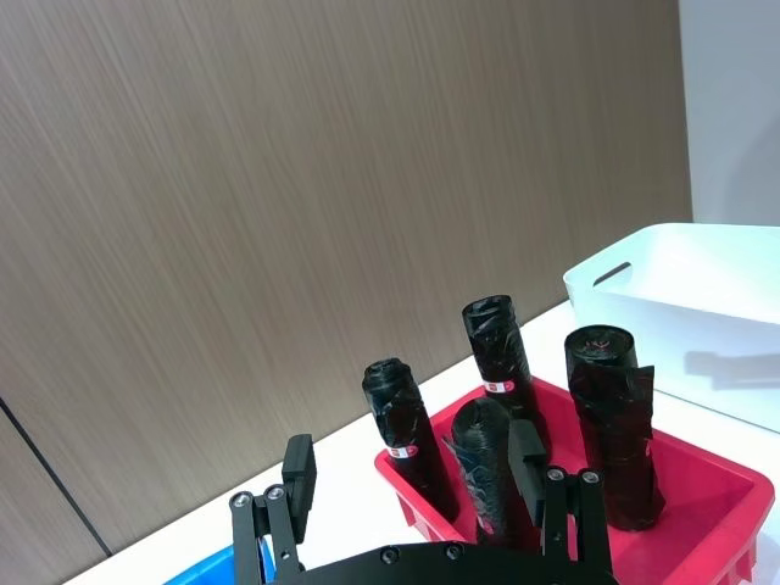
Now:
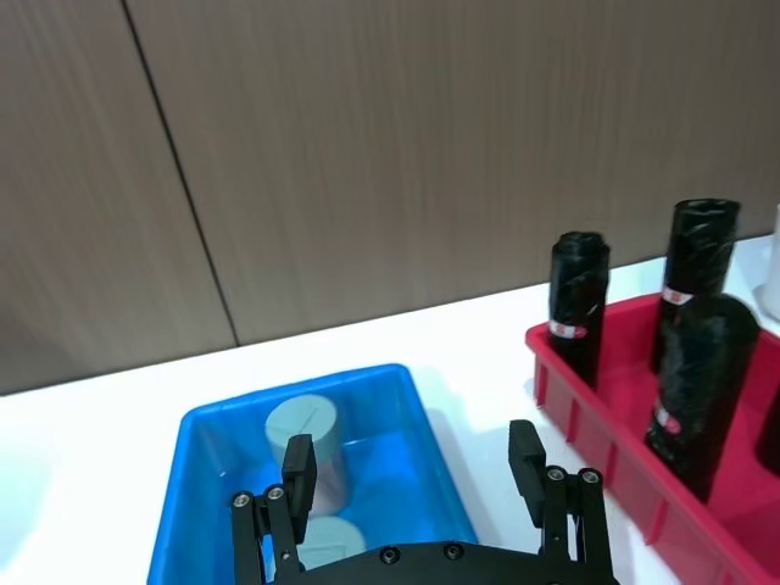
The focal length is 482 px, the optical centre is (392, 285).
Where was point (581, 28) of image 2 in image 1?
[361, 173]
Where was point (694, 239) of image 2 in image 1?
[481, 338]
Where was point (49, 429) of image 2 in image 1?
out of view
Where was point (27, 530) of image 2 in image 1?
out of view
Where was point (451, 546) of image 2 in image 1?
on the gripper
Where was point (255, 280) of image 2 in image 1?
[111, 480]
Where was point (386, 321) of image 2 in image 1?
[264, 475]
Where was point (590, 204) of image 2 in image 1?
[424, 308]
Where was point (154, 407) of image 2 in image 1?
out of view
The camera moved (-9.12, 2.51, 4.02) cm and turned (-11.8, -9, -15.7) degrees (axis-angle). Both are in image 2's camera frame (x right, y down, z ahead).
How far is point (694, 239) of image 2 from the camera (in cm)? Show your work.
Same point in image 1: (481, 338)
Lens distortion: small
With the camera's turn undone = (481, 338) rotated by (11.8, 9, 15.7) degrees = (556, 273)
Parallax in x = 556 - 694 = -138 px
Pixels from centre = 556 - 392 = 164 px
Depth = (focal length * move right - pixels from centre * move ahead) / parallax = (482 * (-9.12) - 164 * 4.02) / (-138) = (-4395.84 - 659.28) / (-138) = -5055.12 / (-138) = 36.6 cm
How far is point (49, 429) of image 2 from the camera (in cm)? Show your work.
Same point in image 1: out of view, so can't triangulate
Estimated depth ~ 45.9 cm
